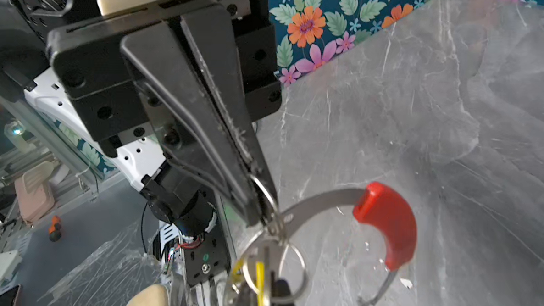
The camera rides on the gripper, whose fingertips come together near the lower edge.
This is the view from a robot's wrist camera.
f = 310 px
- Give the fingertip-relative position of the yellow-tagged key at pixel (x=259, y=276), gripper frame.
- right by 0.0 in; up by 0.4 in; back by 0.1 in
